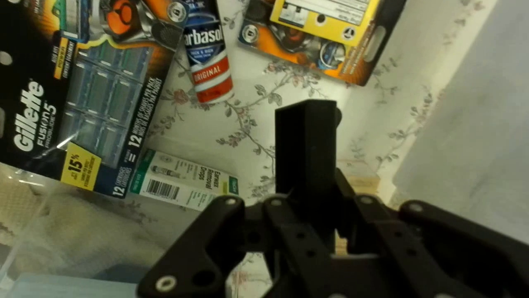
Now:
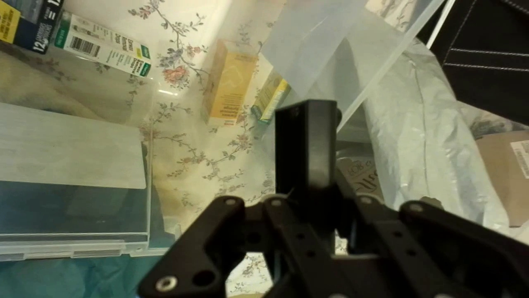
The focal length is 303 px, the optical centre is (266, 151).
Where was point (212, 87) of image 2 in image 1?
hidden
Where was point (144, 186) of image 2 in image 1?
out of view
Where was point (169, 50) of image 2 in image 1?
[263, 178]
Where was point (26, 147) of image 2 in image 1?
out of view
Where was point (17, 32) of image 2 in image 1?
[97, 179]
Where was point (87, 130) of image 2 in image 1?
out of view
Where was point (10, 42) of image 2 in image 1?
[91, 189]
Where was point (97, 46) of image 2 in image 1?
[176, 187]
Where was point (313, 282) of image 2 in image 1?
on the gripper
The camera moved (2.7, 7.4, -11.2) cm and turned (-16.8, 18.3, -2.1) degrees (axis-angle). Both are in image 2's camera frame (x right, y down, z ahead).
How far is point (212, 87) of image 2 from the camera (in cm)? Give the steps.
Same point in image 1: hidden, so can't triangulate
Estimated depth ≈ 46.9 cm
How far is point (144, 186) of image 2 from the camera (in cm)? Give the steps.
Same point in image 1: out of view, so can't triangulate
Estimated depth ≈ 33.1 cm
